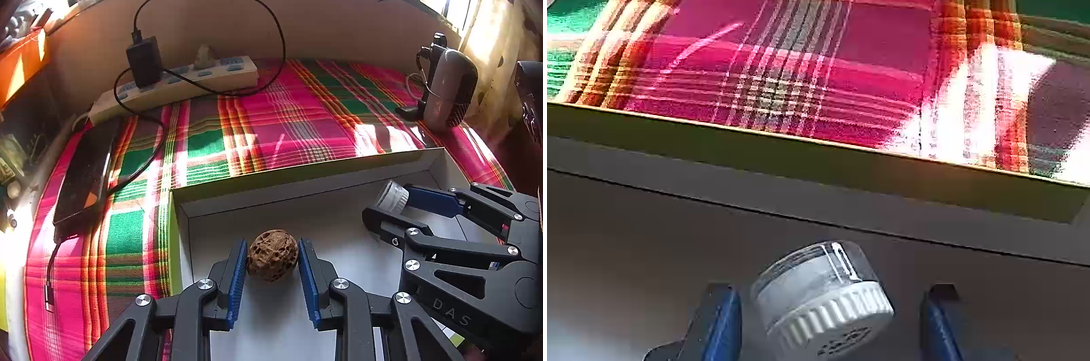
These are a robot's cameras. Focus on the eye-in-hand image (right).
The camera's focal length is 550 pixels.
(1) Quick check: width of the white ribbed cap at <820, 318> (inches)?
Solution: 1.0
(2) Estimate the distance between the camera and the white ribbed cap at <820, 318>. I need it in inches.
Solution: 4.0
